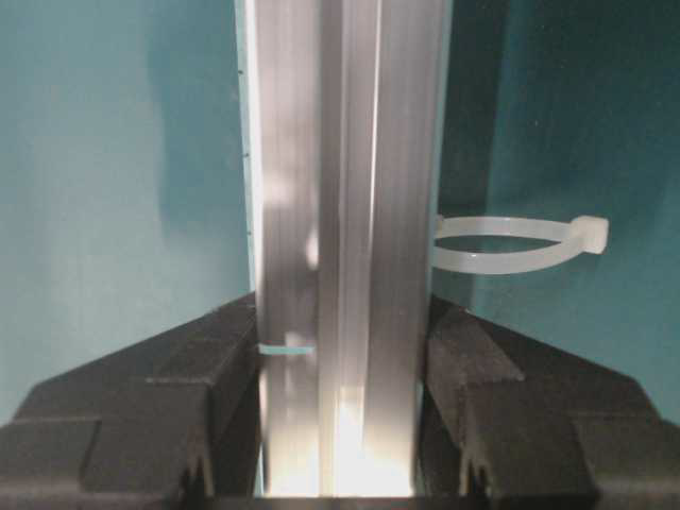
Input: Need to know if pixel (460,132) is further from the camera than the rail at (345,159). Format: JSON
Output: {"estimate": true}
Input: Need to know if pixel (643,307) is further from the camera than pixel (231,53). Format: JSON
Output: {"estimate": true}
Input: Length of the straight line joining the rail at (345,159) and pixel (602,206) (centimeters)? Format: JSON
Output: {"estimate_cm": 9.3}
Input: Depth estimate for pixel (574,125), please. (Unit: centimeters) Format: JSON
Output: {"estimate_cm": 16.6}
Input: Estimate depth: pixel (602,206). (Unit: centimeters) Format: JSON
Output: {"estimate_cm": 17.4}
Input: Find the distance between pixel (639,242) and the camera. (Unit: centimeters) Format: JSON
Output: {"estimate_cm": 17.8}
